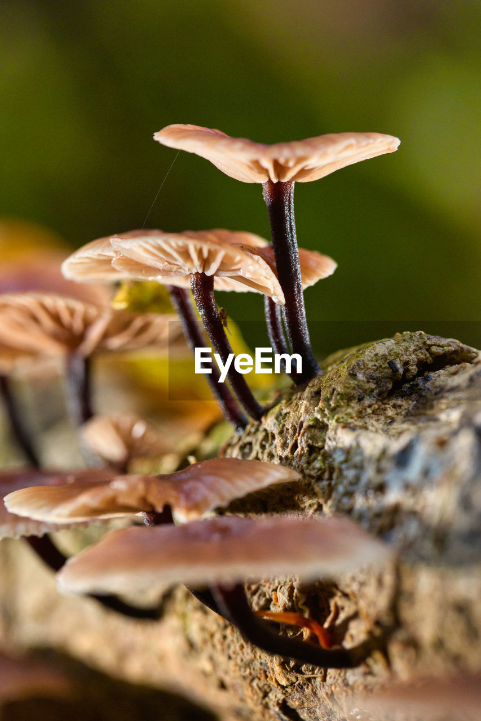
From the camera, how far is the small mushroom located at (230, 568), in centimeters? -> 5.5 cm
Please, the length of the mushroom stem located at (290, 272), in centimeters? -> 2.2 cm
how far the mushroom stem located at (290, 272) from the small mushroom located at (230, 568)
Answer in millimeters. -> 34 mm
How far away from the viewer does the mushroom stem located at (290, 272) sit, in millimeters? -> 77 mm
